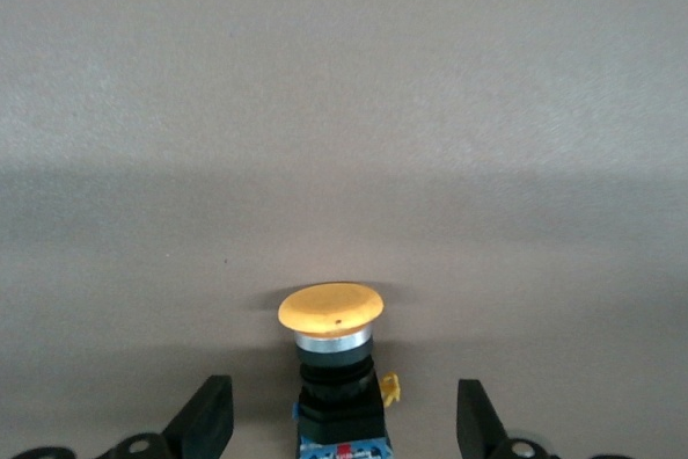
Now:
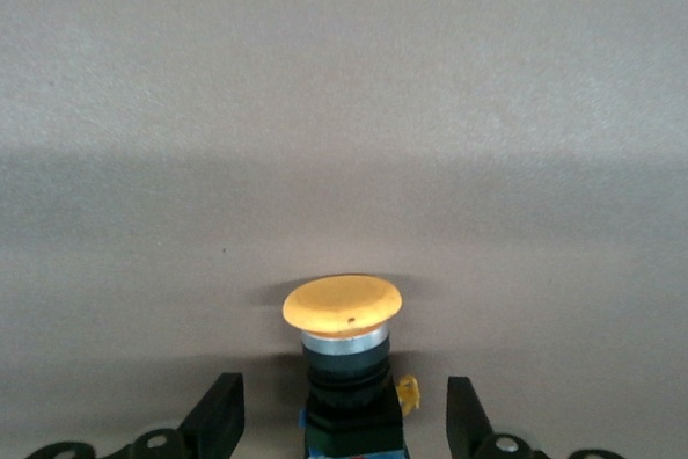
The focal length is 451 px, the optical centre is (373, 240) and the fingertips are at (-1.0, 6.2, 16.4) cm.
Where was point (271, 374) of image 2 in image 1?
[267, 370]
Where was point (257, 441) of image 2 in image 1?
[254, 429]
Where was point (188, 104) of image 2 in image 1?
[194, 132]
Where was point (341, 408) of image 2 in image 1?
[329, 401]
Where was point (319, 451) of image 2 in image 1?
[310, 439]
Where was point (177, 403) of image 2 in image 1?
[169, 398]
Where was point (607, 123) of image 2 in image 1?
[565, 148]
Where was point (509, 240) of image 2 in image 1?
[479, 251]
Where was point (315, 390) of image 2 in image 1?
[307, 384]
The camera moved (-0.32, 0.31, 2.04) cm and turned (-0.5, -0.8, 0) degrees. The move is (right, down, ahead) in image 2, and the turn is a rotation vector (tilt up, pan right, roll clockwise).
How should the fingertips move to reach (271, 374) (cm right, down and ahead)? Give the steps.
Same point in image 1: (267, 370)
Lens distortion: small
With the camera's turn undone = (267, 370) rotated by (0.5, 0.8, 0) degrees = (274, 365)
Disparity in y = 365 − 374 = -9 px, too small to triangulate
Depth ≈ 16.9 cm
Right of the camera = (x − centre x) × depth ÷ focal length = (271 − 373) × 16.9 ÷ 451 = -3.8 cm
Down from the camera = (y − centre y) × depth ÷ focal length = (374 − 240) × 16.9 ÷ 451 = 5.0 cm
Offset = (right, down, depth) − fingertips = (-3.8, 5.0, 16.9) − (-1.0, 6.2, 16.4) = (-2.8, -1.2, 0.5) cm
Would the fingertips close on that exact spot? maybe
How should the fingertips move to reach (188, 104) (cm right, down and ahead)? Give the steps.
Same point in image 1: (194, 132)
Lens distortion: small
With the camera's turn undone = (194, 132) rotated by (0.5, 0.8, 0) degrees = (201, 128)
Disparity in y = 128 − 104 = 24 px
Pixels from centre = 128 − 240 = -112 px
Depth = (focal length × move down − pixels from centre × move ahead) ÷ disparity = (451 × 0.31 − (-112) × 2.04) ÷ 24 = (139.81 − (-228.48)) ÷ 24 = 368.29 ÷ 24 = 15.3 cm
Right of the camera = (x − centre x) × depth ÷ focal length = (188 − 373) × 15.3 ÷ 451 = -6.3 cm
Down from the camera = (y − centre y) × depth ÷ focal length = (104 − 240) × 15.3 ÷ 451 = -4.6 cm
Offset = (right, down, depth) − fingertips = (-6.3, -4.6, 15.3) − (-1.0, 6.2, 16.4) = (-5.3, -10.8, -1.1) cm
Would the fingertips close on that exact spot? no
